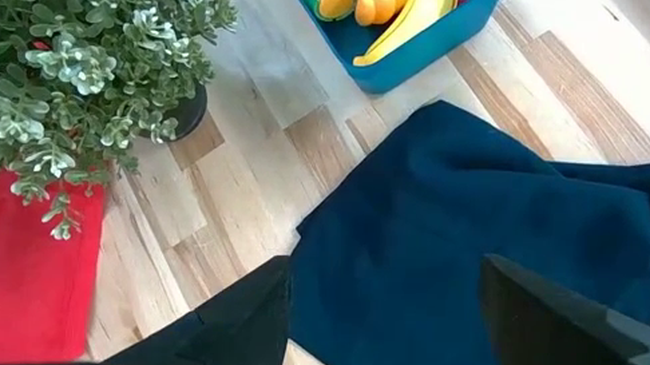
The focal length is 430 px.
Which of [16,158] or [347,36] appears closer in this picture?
[16,158]

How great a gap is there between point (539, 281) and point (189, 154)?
1.033 ft

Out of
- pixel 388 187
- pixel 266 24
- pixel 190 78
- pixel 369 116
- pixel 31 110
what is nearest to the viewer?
pixel 31 110

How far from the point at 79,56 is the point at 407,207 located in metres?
0.19

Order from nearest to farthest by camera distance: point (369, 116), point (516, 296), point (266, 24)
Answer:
point (516, 296)
point (369, 116)
point (266, 24)

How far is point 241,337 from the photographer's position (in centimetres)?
7.0

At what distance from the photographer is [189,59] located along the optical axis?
0.734 ft

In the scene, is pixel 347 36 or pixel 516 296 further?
pixel 347 36

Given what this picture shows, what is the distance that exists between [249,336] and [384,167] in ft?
0.75

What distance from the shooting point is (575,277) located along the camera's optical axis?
0.27m

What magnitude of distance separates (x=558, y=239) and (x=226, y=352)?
259 mm

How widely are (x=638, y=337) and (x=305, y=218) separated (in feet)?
0.88

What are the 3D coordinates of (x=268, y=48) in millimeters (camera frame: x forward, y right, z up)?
(357, -45, 107)

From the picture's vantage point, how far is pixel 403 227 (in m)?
0.28

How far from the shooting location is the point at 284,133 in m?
0.34

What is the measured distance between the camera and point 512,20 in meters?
0.31

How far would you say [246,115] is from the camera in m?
0.35

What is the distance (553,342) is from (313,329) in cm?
25.2

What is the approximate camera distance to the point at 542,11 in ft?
1.01

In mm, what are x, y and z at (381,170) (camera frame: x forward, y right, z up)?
(293, 39, 8)

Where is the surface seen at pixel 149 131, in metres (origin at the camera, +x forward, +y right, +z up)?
(0.233, -0.091, 0.026)

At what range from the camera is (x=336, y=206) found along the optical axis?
0.31 metres

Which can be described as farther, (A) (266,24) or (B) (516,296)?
(A) (266,24)
